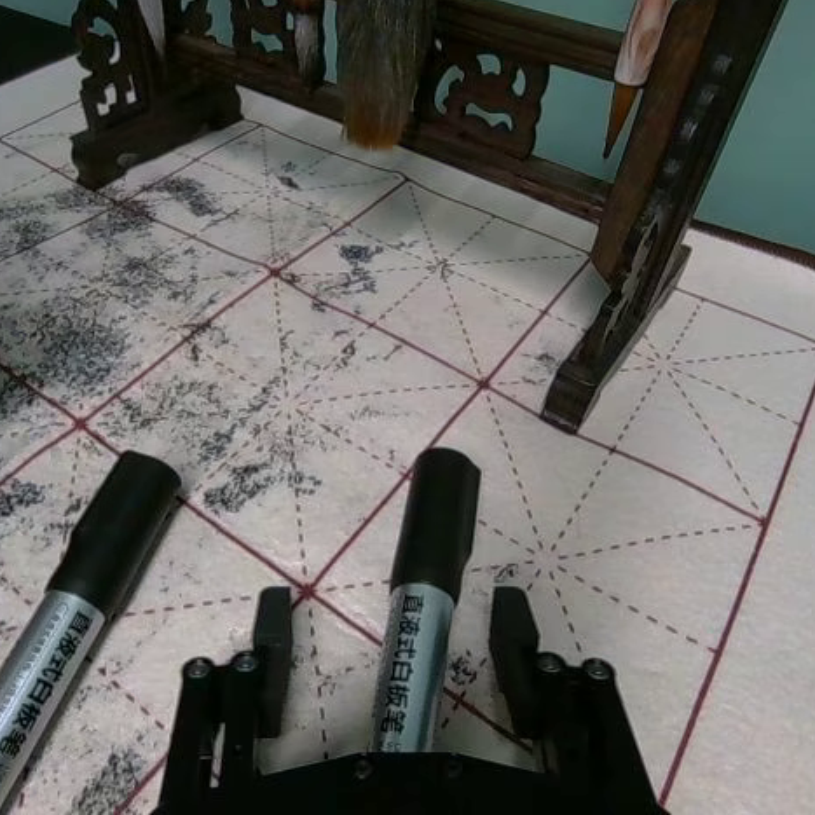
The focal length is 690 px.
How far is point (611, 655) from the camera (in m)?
0.18
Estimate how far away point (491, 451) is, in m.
0.23
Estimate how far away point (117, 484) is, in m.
0.20
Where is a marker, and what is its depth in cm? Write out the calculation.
Position in the image: (123, 526)
Edges: (24, 630), (82, 664)
Apparent size = sqrt((82 - 24)^2 + (664 - 630)^2) = 67 px
Actual size: about 1.7 cm
Depth = focal length * actual size / apparent size = 690 * 1.7 / 67 = 17.5 cm
